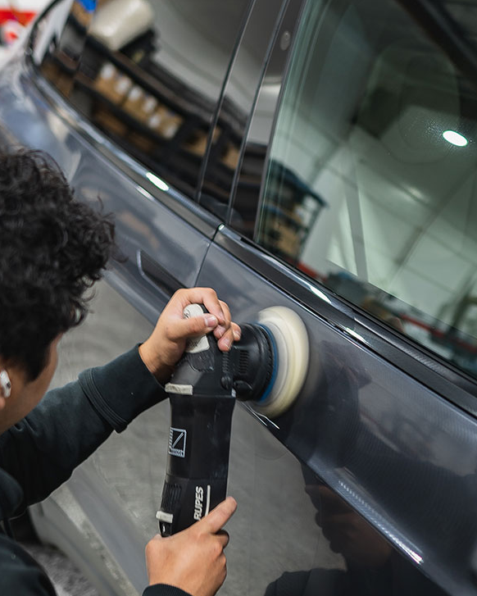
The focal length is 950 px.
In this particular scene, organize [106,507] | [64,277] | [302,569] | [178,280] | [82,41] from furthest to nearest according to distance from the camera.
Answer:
[82,41] > [106,507] > [178,280] > [302,569] > [64,277]

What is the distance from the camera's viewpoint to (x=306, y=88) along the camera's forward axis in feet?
4.44

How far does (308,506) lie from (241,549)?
199 millimetres

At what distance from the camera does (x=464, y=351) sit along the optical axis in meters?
1.04

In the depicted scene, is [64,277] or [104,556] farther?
[104,556]

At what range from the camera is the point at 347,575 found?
1.04 m

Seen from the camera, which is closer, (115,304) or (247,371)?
(247,371)

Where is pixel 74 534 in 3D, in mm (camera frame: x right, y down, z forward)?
(-330, 477, 1926)

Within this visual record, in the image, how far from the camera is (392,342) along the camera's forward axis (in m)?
1.09

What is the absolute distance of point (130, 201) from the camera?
1627 millimetres

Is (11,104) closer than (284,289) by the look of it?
No

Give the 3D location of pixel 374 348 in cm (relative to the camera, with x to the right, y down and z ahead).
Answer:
(16, 6, 109)

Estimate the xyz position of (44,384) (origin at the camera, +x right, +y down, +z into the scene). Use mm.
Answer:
(-195, 87, 967)

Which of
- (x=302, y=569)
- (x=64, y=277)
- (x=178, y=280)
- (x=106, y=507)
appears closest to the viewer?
(x=64, y=277)

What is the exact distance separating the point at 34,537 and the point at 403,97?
157 centimetres

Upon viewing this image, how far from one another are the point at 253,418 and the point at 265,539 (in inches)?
6.1

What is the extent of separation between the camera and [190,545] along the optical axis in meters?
1.03

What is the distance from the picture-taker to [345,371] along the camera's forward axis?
1093 millimetres

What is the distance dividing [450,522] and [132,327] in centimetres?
74

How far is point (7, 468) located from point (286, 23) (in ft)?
2.44

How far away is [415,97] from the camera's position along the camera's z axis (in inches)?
47.6

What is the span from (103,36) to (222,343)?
3.65ft

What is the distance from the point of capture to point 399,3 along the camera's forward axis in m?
1.24
